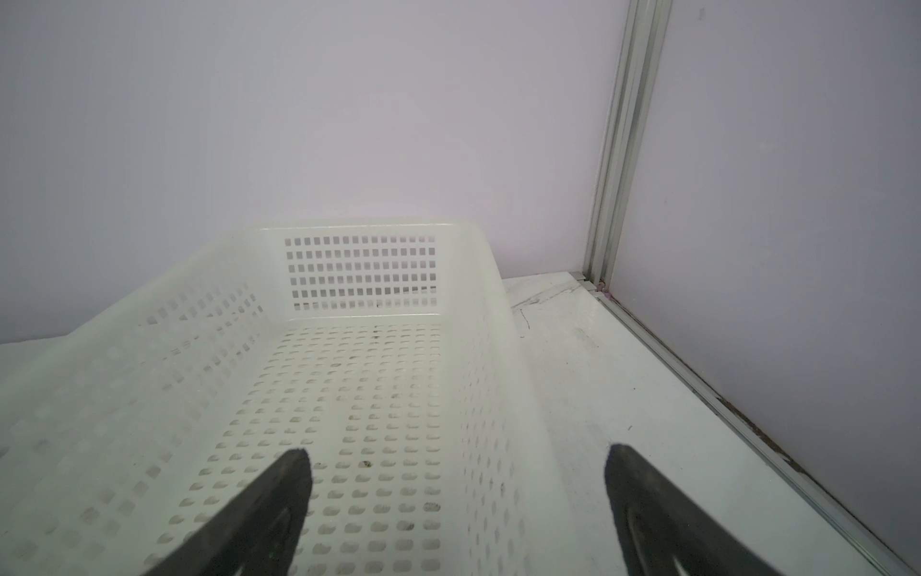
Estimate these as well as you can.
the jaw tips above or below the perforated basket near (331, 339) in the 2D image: below
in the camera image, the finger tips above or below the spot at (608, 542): above
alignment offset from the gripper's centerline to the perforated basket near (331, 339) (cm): 12.9 left and 12.2 down
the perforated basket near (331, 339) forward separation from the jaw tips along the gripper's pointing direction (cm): 22.0
